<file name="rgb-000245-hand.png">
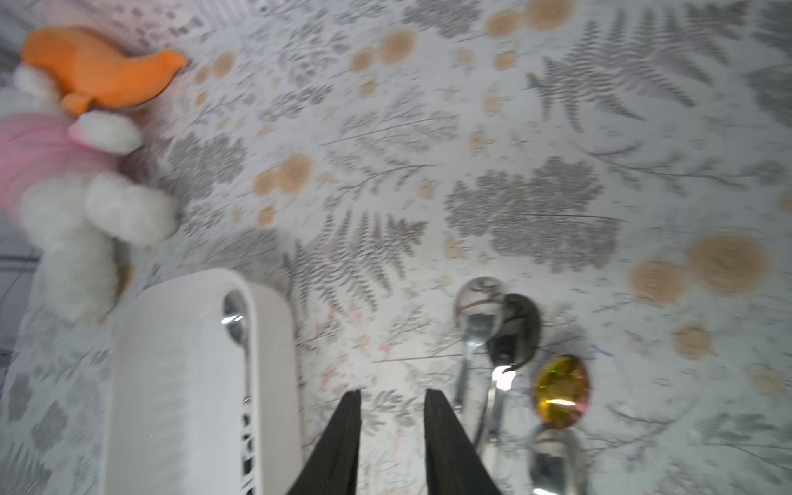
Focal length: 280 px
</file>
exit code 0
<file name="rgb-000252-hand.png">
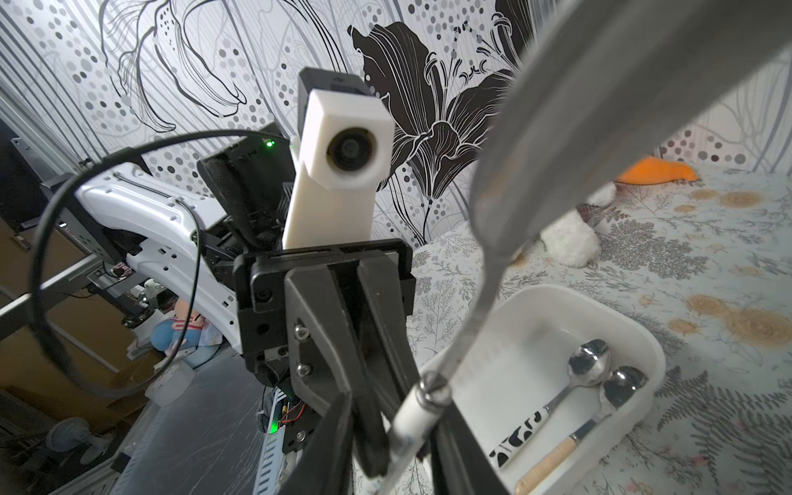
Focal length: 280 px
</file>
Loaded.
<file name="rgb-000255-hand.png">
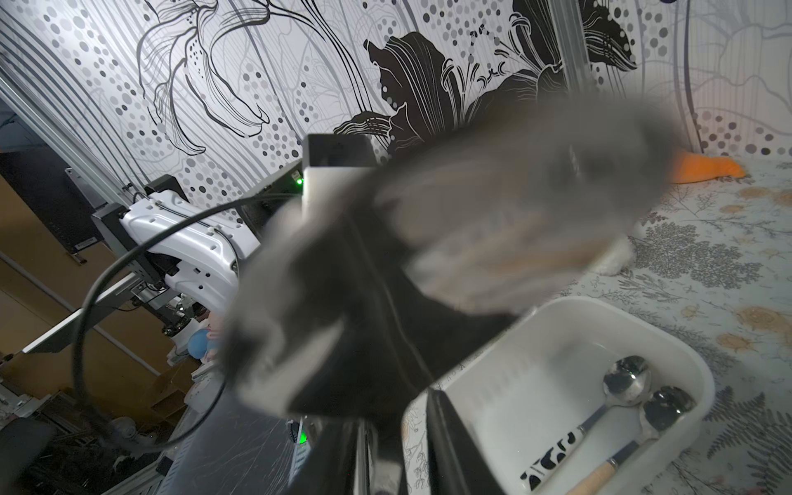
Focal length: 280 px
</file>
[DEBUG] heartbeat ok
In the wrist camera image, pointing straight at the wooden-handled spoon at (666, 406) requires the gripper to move down.
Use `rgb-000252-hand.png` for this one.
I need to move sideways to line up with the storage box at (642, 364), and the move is 0.245 m right.
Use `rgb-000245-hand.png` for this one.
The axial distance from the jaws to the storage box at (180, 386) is 0.135 m.
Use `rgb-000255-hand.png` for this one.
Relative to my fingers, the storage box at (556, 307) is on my right.
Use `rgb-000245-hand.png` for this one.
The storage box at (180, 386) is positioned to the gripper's left.
